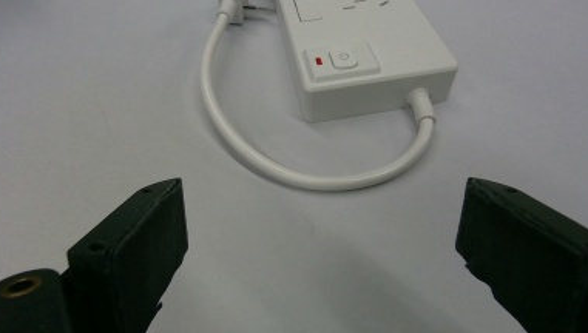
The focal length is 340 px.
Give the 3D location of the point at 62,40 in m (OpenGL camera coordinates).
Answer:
(-0.181, 0.098, -0.261)

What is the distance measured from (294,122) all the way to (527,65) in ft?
0.513

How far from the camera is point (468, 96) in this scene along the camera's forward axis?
0.203m

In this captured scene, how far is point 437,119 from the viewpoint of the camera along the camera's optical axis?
194mm

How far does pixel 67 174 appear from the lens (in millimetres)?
182

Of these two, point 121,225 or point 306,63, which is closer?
point 121,225

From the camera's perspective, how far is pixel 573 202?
0.523 ft

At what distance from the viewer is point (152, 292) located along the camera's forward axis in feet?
0.250

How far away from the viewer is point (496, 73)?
0.214 m

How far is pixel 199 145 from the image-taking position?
0.190 meters

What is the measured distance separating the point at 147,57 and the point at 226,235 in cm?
15.8

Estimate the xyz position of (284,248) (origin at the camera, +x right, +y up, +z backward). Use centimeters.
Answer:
(-0.4, -3.8, -15.2)

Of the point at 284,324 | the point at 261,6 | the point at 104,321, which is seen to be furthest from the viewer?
the point at 261,6

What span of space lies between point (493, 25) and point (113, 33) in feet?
0.940

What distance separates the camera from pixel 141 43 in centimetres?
25.3

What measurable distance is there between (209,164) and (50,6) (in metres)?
0.244

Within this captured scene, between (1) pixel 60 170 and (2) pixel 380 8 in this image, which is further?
(2) pixel 380 8

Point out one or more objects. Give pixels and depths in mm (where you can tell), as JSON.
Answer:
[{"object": "short looped cable", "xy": [304, 176]}, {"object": "plug", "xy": [236, 6], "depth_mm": 242}, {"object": "rocker switch", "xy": [343, 59], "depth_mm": 185}]
